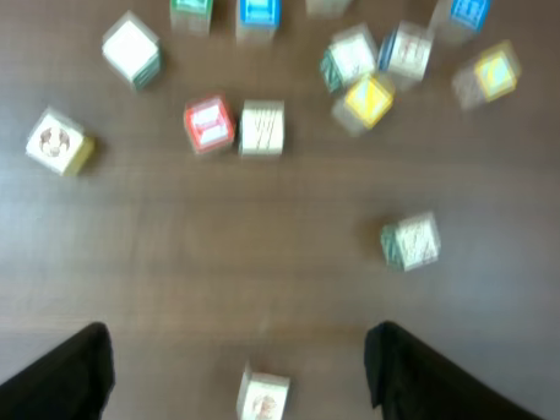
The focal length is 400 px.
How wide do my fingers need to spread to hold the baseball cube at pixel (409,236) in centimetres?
4.4 cm
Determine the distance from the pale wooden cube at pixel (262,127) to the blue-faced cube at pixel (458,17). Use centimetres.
18.6 cm
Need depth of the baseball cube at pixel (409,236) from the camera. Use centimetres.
30.1 cm
